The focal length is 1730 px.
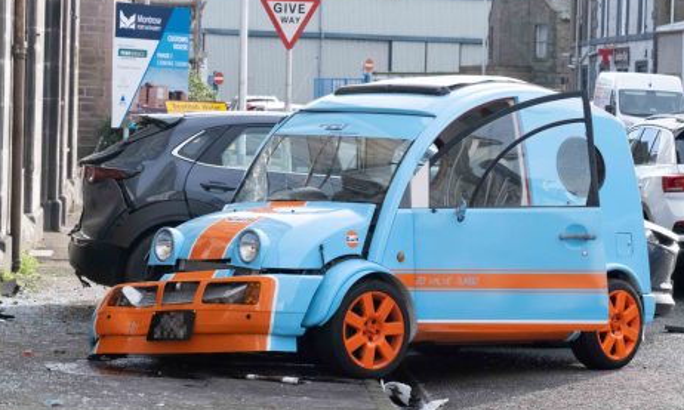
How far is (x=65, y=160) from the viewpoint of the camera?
24.7 m

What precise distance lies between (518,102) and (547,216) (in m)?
0.76

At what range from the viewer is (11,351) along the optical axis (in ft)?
37.2

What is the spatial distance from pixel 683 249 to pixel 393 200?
19.8 ft

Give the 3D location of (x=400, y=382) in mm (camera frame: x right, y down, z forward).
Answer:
(375, 1141, 11125)

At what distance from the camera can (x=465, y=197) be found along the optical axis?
11022mm

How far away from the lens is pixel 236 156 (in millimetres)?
13750

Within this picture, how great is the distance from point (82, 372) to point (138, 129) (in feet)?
13.7

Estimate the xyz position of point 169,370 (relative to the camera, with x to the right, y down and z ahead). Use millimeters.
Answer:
(-1058, 1017, 10601)

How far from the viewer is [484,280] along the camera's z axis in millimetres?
10999

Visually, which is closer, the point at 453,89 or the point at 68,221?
the point at 453,89

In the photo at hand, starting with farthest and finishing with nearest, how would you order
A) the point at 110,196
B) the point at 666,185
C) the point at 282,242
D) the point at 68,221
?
the point at 68,221
the point at 666,185
the point at 110,196
the point at 282,242

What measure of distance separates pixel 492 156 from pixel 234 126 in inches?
130

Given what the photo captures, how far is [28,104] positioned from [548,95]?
381 inches

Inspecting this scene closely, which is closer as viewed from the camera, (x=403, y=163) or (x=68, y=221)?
(x=403, y=163)

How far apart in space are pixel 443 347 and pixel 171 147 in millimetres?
2946

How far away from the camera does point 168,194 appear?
13.5 m

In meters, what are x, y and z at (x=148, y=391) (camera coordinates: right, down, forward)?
(-1.08, 1.04, 9.64)

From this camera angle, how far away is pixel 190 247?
10.7 metres

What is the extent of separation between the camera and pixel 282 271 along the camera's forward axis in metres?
10.3

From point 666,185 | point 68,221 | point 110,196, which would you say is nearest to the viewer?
point 110,196

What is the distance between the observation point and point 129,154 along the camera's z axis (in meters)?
13.8

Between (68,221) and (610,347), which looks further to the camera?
(68,221)
